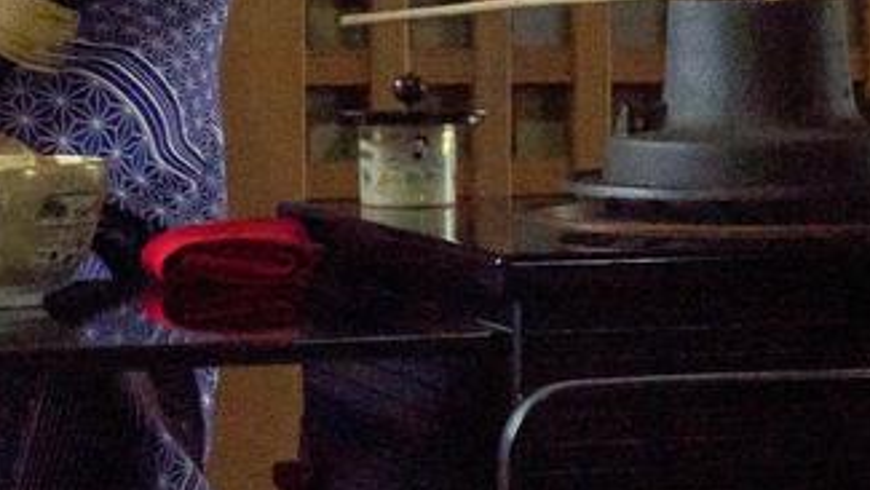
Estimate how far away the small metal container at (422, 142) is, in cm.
235.9
